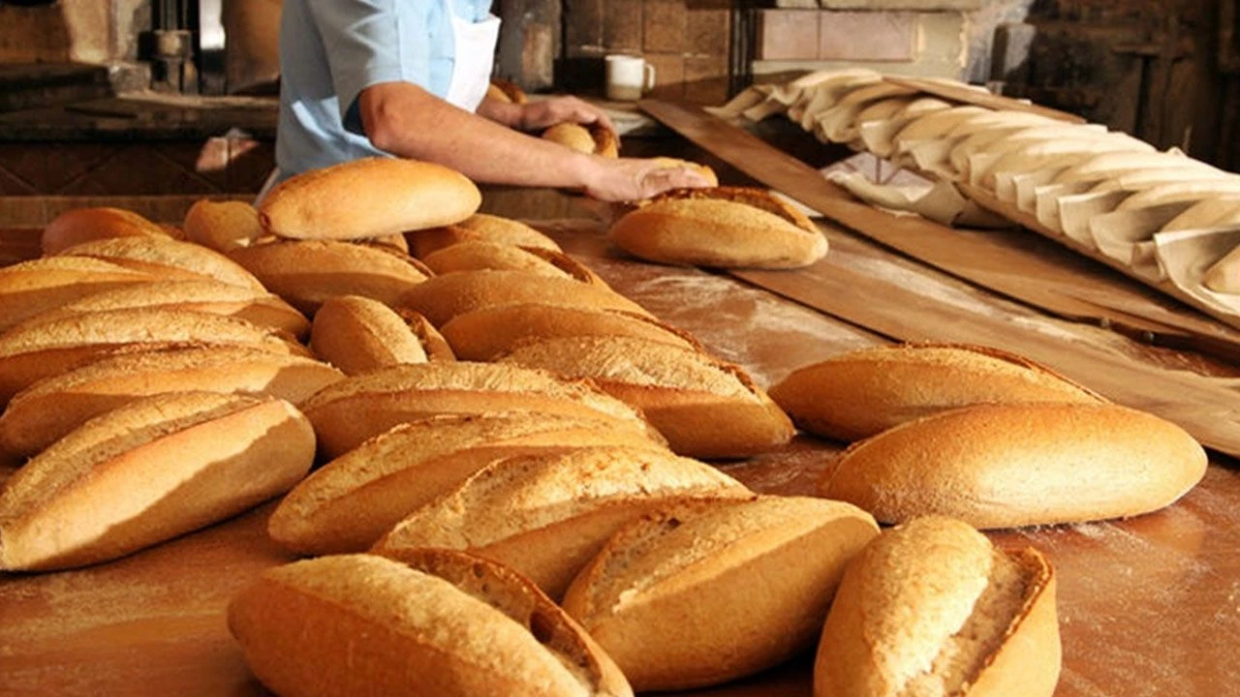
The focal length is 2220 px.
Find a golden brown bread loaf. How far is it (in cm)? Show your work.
Location: (417, 471)
Edge pixels: (268, 528), (633, 431)
Span in the image = √((633 - 268)² + (528 - 431)²) = 378 px
Physical span ≈ 26.0 cm
Distance = focal length · physical span / span in the image = 2220 · 26.0 / 378 = 152.7 cm
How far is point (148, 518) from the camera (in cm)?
153.7
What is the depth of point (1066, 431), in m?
1.60
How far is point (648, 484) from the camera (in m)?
1.49
